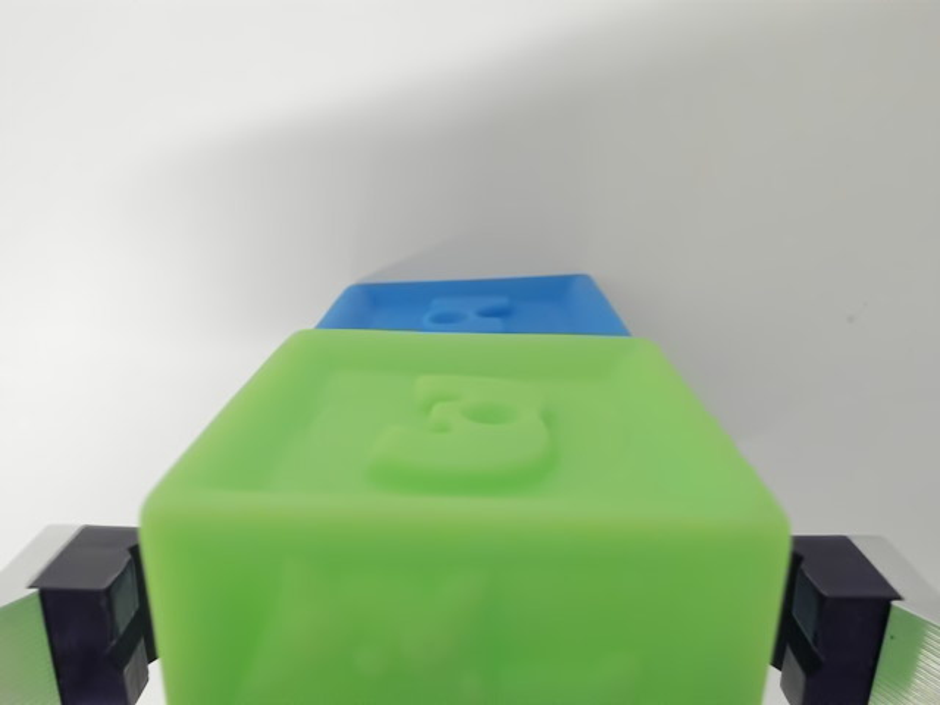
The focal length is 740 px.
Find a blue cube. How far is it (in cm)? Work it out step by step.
Pixel: (520, 304)
Edges: (337, 299), (610, 305)
Size in pixels = sqrt((610 - 337)**2 + (305 - 299)**2) = 273 px
Real size ~ 5.4 cm
Distance = focal length * real size / size in pixels = 740 * 5.4 / 273 = 14.6 cm
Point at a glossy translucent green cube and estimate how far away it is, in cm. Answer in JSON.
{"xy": [419, 517], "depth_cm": 6.6}
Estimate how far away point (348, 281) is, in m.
0.160
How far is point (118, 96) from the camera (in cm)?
14.9
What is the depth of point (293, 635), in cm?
6.8
